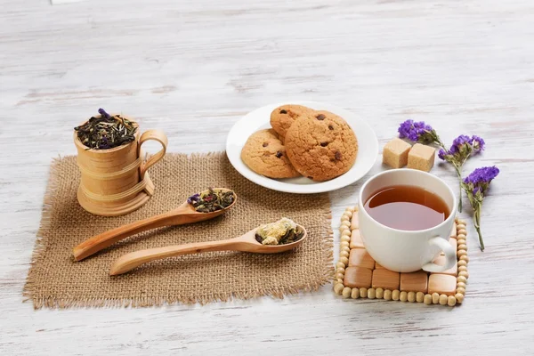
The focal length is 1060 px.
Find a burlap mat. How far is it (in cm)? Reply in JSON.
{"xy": [187, 268], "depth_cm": 97.4}
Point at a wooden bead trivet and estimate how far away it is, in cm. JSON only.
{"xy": [391, 282], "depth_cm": 94.1}
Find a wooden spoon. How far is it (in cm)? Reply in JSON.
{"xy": [200, 248], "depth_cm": 97.2}
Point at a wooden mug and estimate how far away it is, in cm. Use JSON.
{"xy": [117, 174], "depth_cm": 101.2}
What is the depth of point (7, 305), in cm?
95.1
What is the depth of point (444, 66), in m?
1.259
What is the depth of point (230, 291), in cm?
95.1
